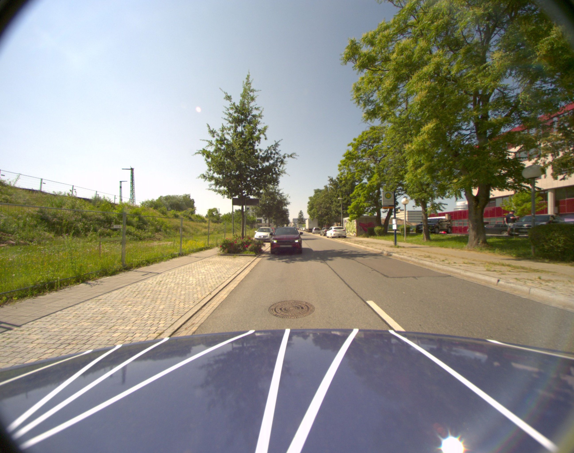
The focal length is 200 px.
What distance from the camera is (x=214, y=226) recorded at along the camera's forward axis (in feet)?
147

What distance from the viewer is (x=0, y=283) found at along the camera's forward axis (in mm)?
4737

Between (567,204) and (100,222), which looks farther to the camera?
(567,204)

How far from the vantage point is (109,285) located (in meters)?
5.73

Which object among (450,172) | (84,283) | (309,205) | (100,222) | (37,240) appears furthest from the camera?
(309,205)

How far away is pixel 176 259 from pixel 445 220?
6373cm

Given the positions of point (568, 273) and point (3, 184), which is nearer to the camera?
point (568, 273)

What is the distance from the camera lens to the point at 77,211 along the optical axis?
1691cm

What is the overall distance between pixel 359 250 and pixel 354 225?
1592cm

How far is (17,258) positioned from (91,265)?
2959 millimetres

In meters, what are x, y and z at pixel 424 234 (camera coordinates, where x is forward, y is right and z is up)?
(15.08, 10.17, -0.41)

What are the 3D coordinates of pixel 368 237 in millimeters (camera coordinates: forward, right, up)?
(24827, 9923, -1020)

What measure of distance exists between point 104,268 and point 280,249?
7.05 m

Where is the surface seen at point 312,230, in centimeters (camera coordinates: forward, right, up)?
(5386, 646, -57)

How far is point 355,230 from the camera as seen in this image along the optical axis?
92.2ft

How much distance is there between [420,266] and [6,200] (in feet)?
99.4

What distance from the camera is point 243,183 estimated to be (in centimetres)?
1217

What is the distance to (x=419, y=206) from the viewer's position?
1521 cm

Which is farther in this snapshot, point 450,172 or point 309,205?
point 309,205

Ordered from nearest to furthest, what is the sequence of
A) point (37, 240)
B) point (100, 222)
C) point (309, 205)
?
1. point (37, 240)
2. point (100, 222)
3. point (309, 205)

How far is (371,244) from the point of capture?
16.1 meters

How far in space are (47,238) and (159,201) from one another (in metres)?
58.6

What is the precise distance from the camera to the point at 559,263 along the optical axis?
6.77m
